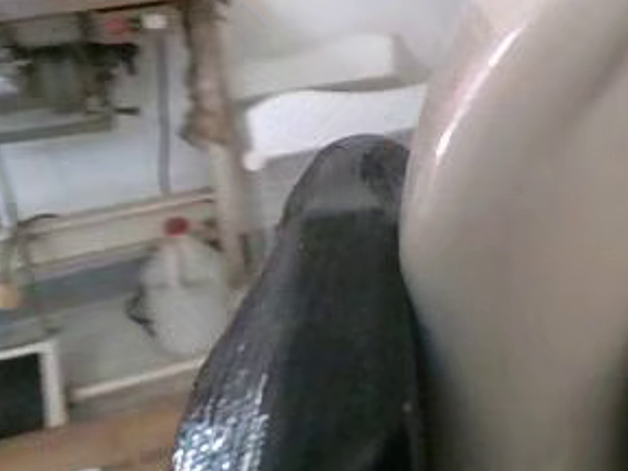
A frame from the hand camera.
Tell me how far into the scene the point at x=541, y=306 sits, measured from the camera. 6.2 cm
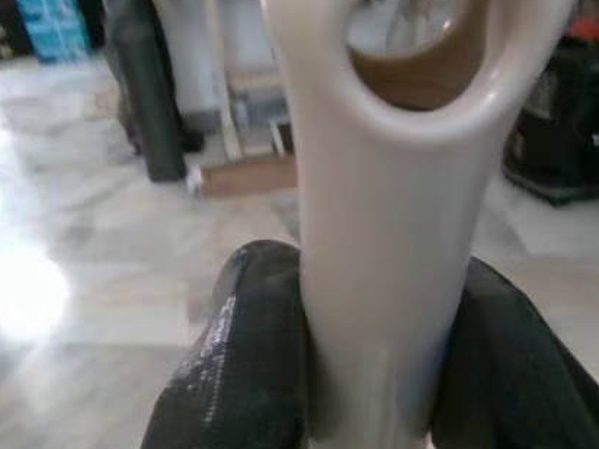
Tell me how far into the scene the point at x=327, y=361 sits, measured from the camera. 7.5 cm
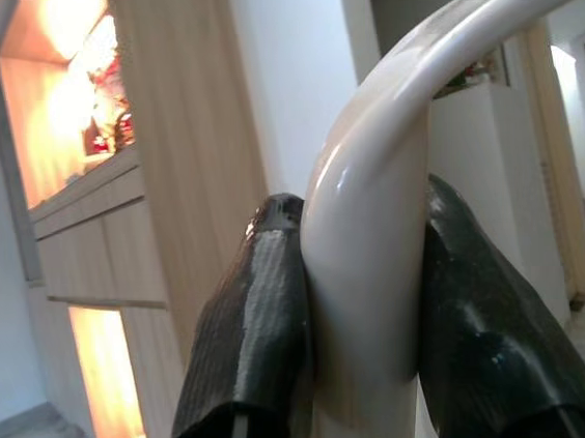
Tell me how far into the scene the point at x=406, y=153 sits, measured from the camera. 6.0 cm
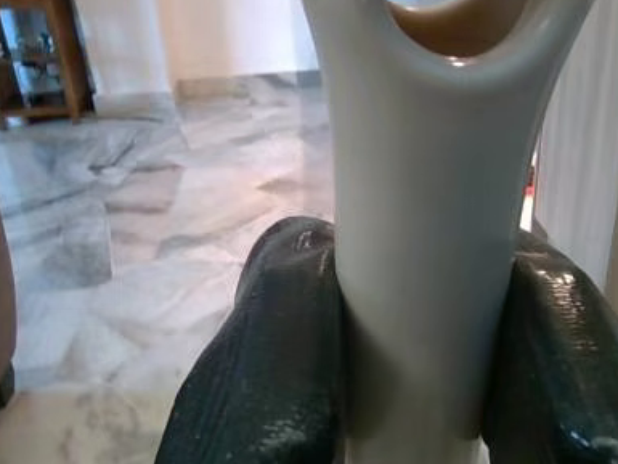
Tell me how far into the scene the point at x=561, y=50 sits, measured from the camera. 6.3 cm
